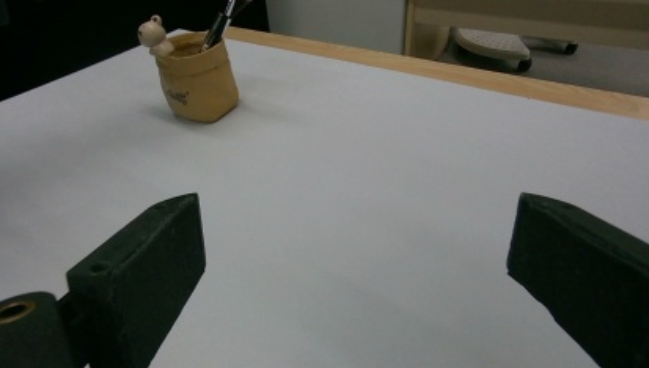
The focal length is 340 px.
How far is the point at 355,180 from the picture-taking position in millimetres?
298

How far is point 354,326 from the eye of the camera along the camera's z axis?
20.2 cm

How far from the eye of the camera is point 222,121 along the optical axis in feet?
1.263

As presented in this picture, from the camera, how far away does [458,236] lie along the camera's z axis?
24.5 cm

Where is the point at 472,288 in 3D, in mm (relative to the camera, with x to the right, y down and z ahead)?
(93, 66, 215)

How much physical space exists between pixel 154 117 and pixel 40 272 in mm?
215

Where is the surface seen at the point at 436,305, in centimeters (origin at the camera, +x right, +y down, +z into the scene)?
(6.8, 7.5, 20.8)

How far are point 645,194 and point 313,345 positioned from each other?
27.5 centimetres

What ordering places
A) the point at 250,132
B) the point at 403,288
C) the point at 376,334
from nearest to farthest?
the point at 376,334
the point at 403,288
the point at 250,132

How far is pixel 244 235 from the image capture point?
0.261m

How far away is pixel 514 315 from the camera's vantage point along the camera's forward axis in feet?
0.656

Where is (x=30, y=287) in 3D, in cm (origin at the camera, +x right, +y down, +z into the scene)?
(-20.8, 7.3, 24.0)

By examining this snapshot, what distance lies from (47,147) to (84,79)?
0.610ft

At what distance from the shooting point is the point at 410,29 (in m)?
1.444

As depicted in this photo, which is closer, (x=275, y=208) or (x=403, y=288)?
(x=403, y=288)

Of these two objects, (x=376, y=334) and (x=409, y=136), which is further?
(x=409, y=136)

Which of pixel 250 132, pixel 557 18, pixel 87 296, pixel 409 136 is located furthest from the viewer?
pixel 557 18

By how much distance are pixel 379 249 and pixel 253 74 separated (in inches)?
13.09

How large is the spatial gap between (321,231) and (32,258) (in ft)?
0.727

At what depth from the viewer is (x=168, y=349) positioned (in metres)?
0.200

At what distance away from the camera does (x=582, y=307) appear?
0.076 meters

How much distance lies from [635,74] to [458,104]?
1815 millimetres
